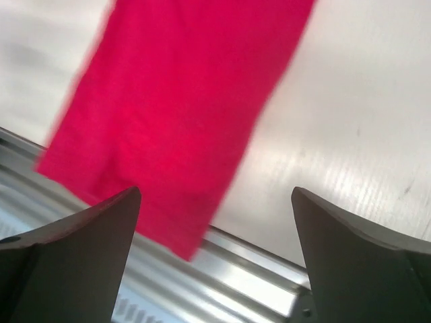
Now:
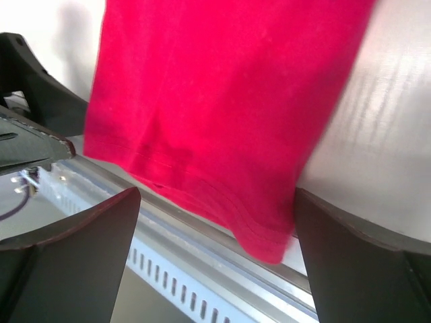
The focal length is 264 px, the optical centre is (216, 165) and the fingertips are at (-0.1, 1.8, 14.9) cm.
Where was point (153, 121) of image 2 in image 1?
[111, 159]
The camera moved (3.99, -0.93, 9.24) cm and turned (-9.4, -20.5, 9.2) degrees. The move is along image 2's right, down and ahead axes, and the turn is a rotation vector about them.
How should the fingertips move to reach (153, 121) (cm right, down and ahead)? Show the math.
Match in image 1: (111, 159)
Lens distortion: small
Corrected for the turn = (111, 159) rotated by (9.4, 20.5, -9.2) degrees = (207, 126)
Parallax in x = 207 − 153 = 54 px
Pixels from centre = 207 − 216 = -9 px
Depth = (focal length × move right − pixels from centre × move ahead) ÷ parallax = (264 × 3.99 − (-9) × 9.24) ÷ 54 = (1053.36 − (-83.16)) ÷ 54 = 1136.52 ÷ 54 = 21.0 cm
Right of the camera = (x − centre x) × depth ÷ focal length = (153 − 216) × 21.0 ÷ 264 = -5.0 cm
Down from the camera = (y − centre y) × depth ÷ focal length = (121 − 165) × 21.0 ÷ 264 = -3.5 cm
Offset = (right, down, depth) − fingertips = (-5.0, -3.5, 21.0) − (-0.1, 1.8, 14.9) = (-4.9, -5.3, 6.1) cm
Between the fingers? no
